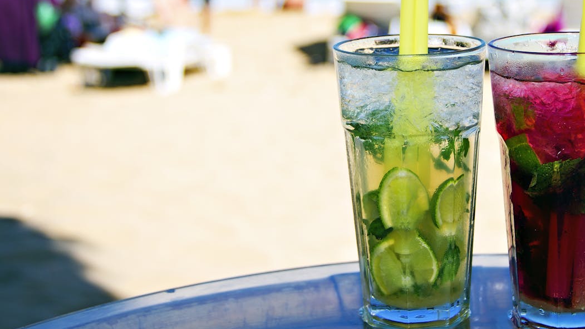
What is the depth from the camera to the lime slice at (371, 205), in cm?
111.9
